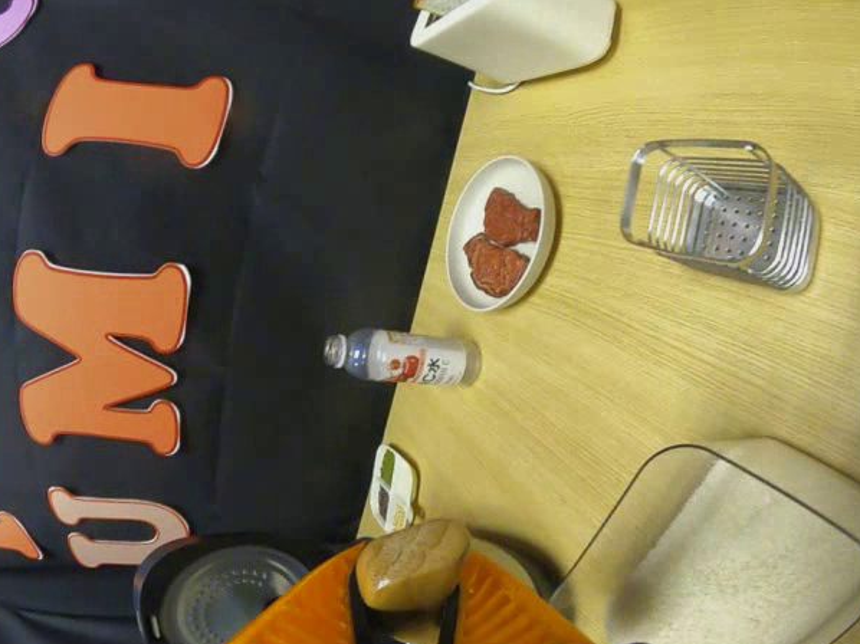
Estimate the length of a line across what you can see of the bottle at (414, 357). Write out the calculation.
True span ~ 18.6 cm
Edges: (323, 351), (478, 362)
Span in the image = sqrt((478 - 323)**2 + (362 - 351)**2) = 155 px
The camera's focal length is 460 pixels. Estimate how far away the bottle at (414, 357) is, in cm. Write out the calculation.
Depth = focal length * true span / span in the image = 460 * 18.6 / 155 = 55.2 cm
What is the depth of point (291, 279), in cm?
71.0
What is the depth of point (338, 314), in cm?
76.1
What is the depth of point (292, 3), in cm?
51.9
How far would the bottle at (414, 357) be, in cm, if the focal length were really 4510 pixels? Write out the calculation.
Depth = focal length * true span / span in the image = 4510 * 18.6 / 155 = 541.2 cm
